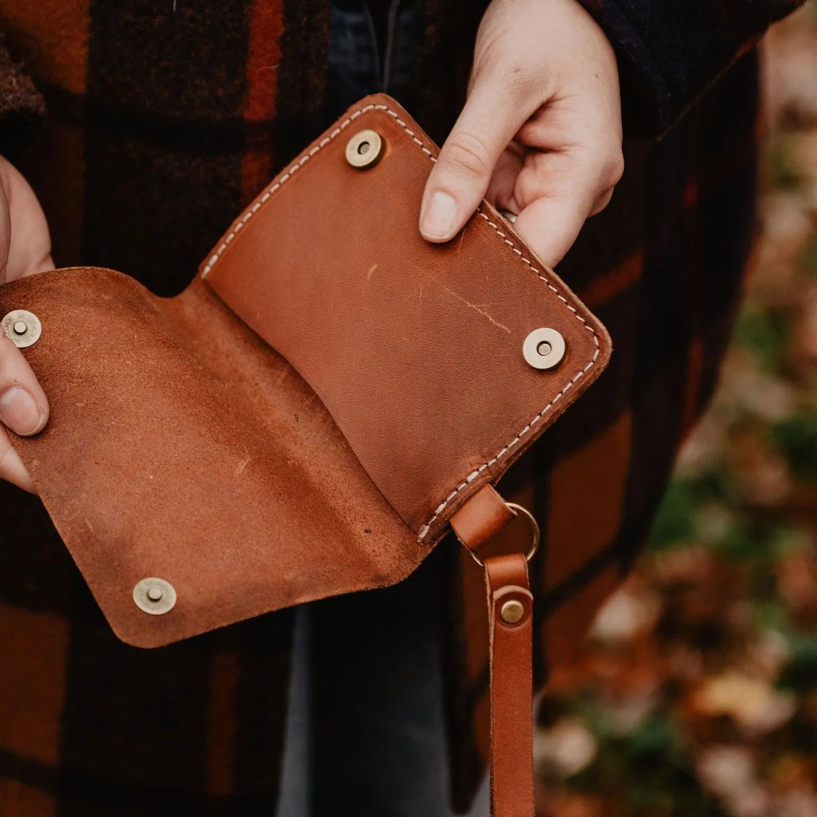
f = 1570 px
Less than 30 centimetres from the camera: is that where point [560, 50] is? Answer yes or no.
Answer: No
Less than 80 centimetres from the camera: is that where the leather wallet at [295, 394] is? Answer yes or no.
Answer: Yes
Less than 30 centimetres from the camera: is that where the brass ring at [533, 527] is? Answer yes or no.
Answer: No
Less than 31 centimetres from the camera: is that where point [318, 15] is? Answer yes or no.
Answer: No
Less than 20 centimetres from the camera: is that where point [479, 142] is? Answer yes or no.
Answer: No
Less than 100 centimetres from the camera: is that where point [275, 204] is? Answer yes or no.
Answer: Yes
